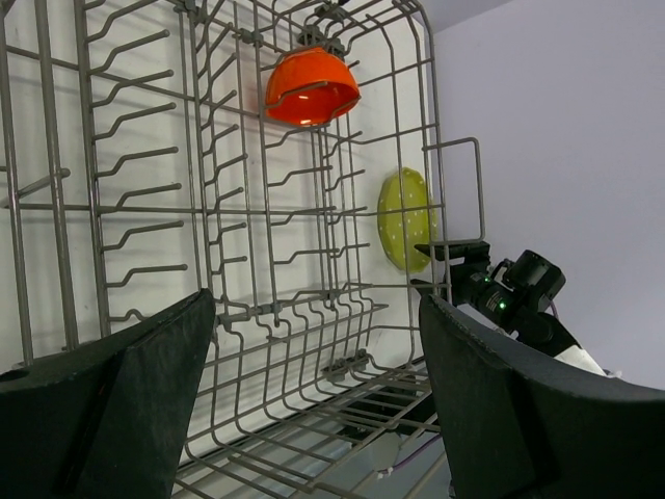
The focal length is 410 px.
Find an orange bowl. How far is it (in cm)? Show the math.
Location: (324, 80)
Endpoints: (266, 108), (348, 69)
Apparent size = √((348 - 266)² + (108 - 69)²) = 91 px
True size ≈ 10.1 cm
Distance from the camera = focal length · true size / apparent size = 410 · 10.1 / 91 = 45.5 cm
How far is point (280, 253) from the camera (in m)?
0.498
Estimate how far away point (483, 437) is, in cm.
8.6
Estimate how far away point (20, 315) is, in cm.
29.8
